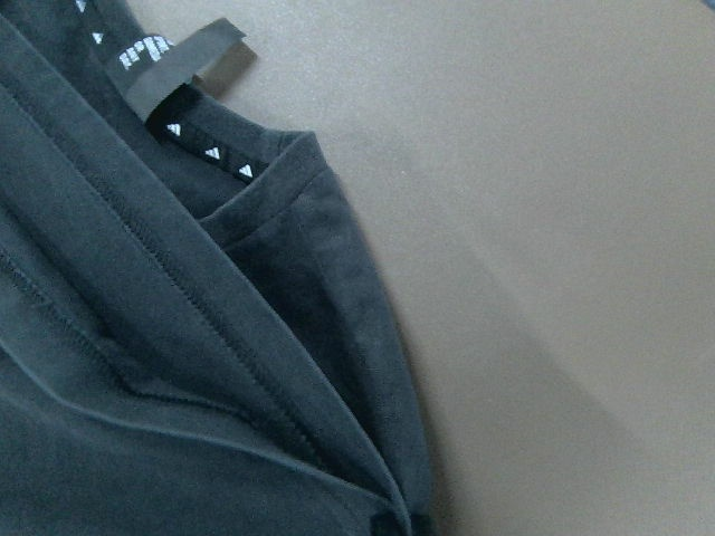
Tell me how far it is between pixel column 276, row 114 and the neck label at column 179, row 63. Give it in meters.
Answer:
0.048 m.
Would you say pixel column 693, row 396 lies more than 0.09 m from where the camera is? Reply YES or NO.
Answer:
YES.
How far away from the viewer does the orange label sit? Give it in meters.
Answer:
There isn't an orange label in this view.
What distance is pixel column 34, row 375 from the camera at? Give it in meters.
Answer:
0.196 m.
